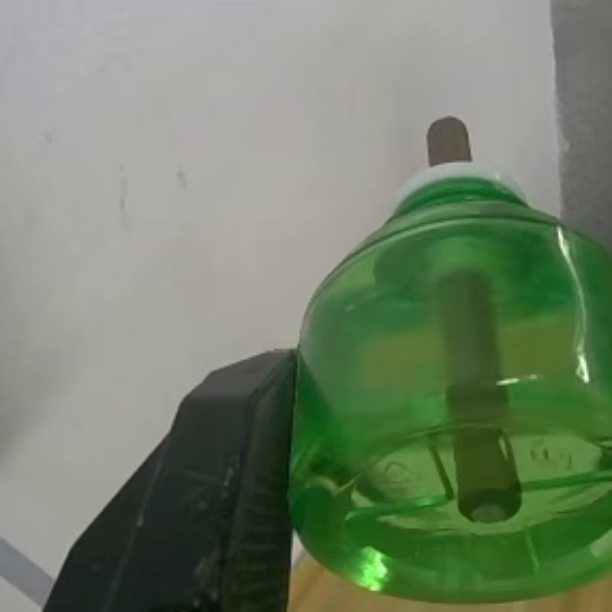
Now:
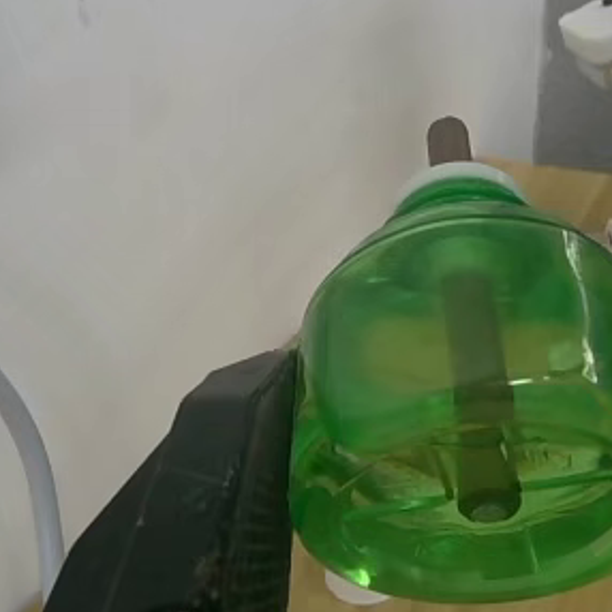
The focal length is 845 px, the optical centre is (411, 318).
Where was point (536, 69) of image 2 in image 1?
[556, 162]
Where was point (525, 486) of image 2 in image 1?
on the gripper
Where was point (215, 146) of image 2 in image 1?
[260, 313]
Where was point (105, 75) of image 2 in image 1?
[151, 271]
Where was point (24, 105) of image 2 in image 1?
[76, 320]
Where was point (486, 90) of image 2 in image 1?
hidden
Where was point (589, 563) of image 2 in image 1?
on the gripper
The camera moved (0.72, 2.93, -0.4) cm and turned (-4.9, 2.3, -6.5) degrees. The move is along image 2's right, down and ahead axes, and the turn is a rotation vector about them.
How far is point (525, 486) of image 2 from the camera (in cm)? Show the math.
Match in image 1: it moves with the camera, so can't triangulate
Depth by eye ≈ 8.4 cm
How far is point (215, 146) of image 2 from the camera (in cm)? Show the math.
Match in image 1: (260, 313)
Lens distortion: small
Corrected for the turn = (260, 313) rotated by (4.9, -2.3, 6.5) degrees = (230, 221)
Disparity in y = 221 − 146 = 75 px
Pixels from centre = 221 − 318 = -97 px
Depth = (focal length × move down − pixels from centre × move ahead) / disparity = (845 × 2.93 − (-97) × (-0.4)) / 75 = (2475.85 − 38.8) / 75 = 2437.05 / 75 = 32.5 cm
